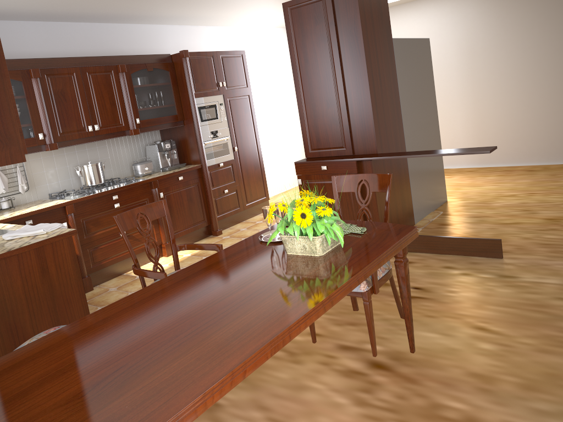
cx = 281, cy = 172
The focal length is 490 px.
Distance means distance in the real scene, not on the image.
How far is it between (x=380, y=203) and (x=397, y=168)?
0.46 meters

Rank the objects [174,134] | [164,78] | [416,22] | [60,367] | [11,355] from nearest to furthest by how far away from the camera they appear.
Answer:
[60,367]
[11,355]
[164,78]
[174,134]
[416,22]

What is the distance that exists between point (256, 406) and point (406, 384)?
0.70 meters

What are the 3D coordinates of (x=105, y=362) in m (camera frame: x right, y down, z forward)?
(-0.47, 0.51, 1.30)

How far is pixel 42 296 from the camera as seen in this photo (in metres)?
2.70

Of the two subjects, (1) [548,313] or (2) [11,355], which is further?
(1) [548,313]

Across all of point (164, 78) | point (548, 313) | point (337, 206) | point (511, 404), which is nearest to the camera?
point (511, 404)

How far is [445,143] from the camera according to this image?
7116 mm

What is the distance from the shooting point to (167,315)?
154 centimetres

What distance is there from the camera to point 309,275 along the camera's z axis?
169 centimetres

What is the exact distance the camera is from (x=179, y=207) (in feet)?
16.7

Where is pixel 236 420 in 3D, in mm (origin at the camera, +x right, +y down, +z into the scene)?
(-204, 1117, 2183)

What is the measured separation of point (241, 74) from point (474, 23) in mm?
3247

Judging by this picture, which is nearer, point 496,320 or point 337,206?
point 337,206

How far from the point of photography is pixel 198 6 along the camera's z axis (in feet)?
16.6

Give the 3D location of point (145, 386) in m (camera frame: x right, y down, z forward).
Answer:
(-0.32, 0.51, 1.16)

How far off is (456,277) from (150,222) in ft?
6.84

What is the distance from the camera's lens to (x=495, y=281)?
317 cm

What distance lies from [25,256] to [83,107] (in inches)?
82.2

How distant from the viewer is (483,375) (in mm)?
2225

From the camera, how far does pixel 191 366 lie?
1212 mm

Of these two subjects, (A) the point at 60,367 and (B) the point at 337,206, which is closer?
(A) the point at 60,367

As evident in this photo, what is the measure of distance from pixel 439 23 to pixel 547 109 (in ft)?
6.05
